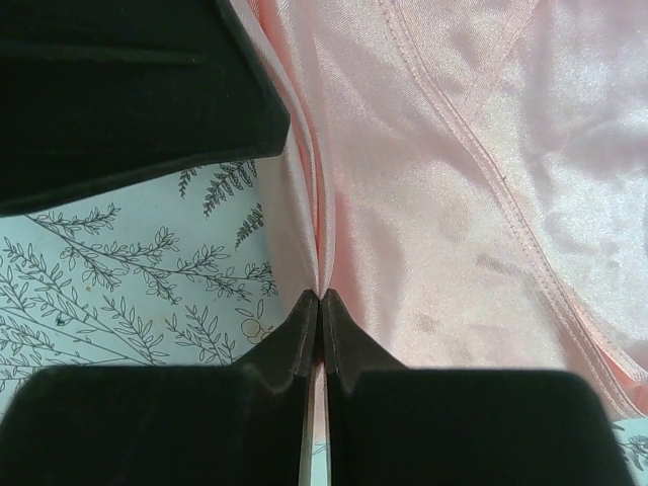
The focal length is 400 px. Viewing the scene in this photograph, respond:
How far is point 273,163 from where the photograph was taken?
0.517 feet

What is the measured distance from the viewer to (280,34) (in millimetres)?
147

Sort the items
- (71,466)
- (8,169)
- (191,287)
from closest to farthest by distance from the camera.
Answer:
(71,466) → (8,169) → (191,287)

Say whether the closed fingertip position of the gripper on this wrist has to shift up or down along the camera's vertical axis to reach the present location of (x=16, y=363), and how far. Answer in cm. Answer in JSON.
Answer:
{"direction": "down", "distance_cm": 3.5}

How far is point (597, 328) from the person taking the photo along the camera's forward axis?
195 mm

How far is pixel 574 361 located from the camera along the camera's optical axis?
199 mm

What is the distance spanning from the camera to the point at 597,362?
20.0 cm

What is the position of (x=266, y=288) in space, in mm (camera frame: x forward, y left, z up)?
(178, 26, -18)

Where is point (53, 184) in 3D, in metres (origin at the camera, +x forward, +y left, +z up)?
(0.065, 0.045, 0.010)

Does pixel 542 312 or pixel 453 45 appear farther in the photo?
pixel 542 312

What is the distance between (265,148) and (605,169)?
153 mm

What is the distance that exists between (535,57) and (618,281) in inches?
4.45

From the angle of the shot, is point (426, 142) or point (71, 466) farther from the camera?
point (426, 142)

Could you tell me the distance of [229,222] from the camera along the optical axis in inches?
6.62

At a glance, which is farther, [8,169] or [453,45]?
[453,45]

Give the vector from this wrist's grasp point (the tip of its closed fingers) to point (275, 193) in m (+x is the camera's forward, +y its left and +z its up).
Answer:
(0.013, 0.018, 0.041)

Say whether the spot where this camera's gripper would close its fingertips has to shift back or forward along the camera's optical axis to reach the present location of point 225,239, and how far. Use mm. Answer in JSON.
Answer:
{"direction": "forward", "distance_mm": 21}

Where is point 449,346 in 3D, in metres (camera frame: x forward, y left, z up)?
(0.193, -0.061, -0.048)

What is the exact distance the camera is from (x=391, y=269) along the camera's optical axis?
17.9 centimetres

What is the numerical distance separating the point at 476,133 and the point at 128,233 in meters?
0.151

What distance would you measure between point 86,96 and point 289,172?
0.306ft

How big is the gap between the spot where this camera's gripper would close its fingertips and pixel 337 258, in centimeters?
3.0

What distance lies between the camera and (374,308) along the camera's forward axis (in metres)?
0.183

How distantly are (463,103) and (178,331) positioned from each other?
0.158m

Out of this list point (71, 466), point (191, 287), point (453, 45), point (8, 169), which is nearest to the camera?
point (71, 466)

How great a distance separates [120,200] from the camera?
0.532 feet

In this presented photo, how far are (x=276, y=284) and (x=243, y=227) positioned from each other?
0.029 m
